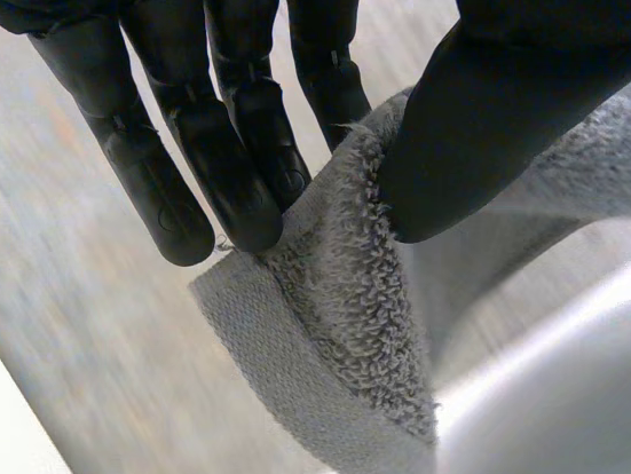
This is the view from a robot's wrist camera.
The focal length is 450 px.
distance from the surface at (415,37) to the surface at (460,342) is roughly 44.1 centimeters
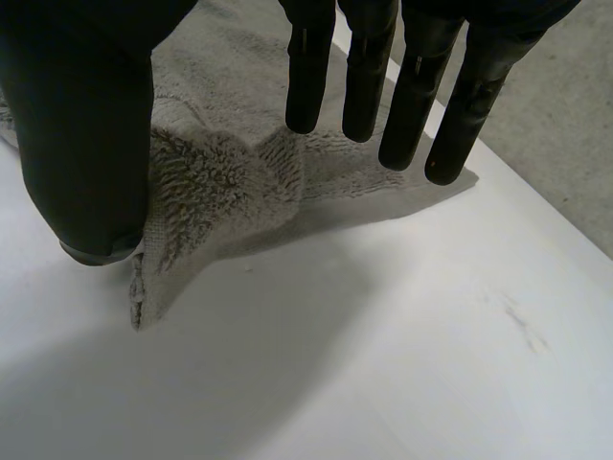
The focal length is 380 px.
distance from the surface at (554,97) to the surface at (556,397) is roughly 46.6 centimeters
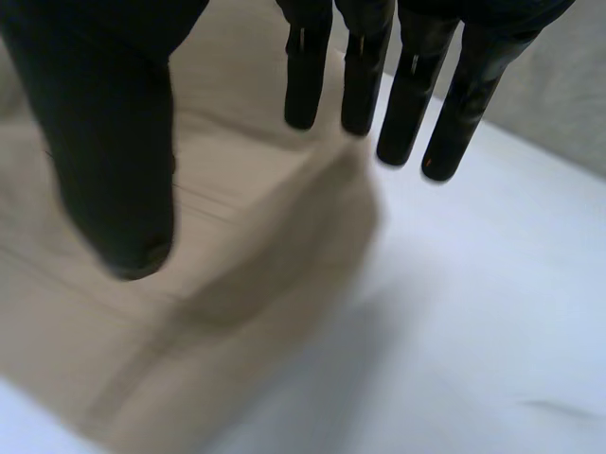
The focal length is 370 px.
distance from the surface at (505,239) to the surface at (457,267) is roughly 8.7 centimeters
